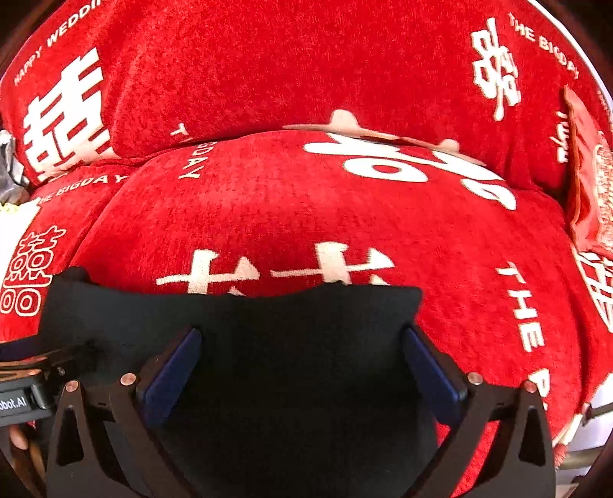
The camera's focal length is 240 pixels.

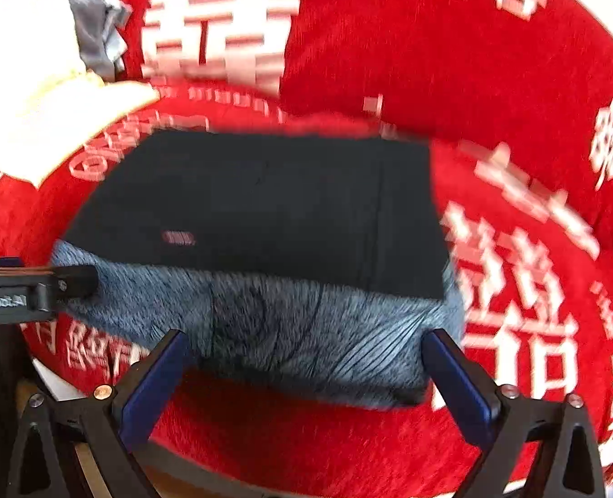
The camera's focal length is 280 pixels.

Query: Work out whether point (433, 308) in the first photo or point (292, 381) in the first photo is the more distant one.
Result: point (433, 308) in the first photo
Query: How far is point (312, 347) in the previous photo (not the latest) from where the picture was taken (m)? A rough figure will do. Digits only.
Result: 0.13
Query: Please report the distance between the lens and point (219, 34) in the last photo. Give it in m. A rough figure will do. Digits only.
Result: 0.42
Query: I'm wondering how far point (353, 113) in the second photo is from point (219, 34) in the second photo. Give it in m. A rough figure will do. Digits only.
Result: 0.32
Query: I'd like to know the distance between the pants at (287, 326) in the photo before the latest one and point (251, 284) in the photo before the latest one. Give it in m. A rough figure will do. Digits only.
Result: 0.06
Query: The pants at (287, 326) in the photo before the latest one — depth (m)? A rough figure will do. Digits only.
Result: 0.13
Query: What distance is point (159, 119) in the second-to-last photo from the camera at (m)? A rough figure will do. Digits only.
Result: 0.28
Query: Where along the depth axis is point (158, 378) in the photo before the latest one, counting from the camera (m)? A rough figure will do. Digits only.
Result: 0.07
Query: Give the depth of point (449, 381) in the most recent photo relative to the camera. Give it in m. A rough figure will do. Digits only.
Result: 0.09
